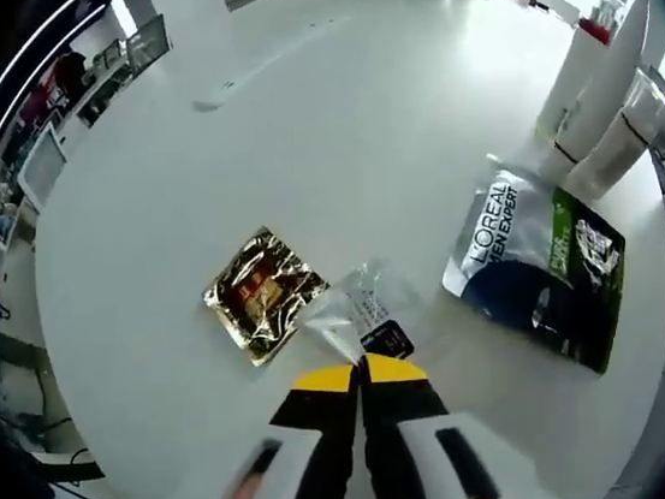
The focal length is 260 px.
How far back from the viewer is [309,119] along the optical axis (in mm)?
193

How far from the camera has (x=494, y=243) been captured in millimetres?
127

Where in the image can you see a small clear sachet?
(364,309)

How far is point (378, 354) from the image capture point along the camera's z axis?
0.396 ft

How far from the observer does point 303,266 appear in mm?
145

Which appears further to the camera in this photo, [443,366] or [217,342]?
[217,342]

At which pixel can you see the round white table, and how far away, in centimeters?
(320,134), 18.4 centimeters

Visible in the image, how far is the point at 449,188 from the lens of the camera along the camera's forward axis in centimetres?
14.9

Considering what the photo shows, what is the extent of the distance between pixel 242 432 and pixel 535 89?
16.50 inches

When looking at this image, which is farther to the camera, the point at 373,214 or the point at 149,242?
the point at 149,242

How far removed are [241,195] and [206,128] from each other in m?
0.12

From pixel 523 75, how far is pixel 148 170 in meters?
0.46

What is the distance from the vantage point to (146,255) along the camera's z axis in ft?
0.57

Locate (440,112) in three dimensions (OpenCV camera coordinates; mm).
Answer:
(89, -115, 176)

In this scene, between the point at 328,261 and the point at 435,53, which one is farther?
the point at 435,53

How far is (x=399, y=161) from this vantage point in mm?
162

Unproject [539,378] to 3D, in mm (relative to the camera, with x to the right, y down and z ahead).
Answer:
(119, 77, 96)

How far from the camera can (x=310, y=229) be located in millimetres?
154

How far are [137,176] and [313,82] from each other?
222 millimetres
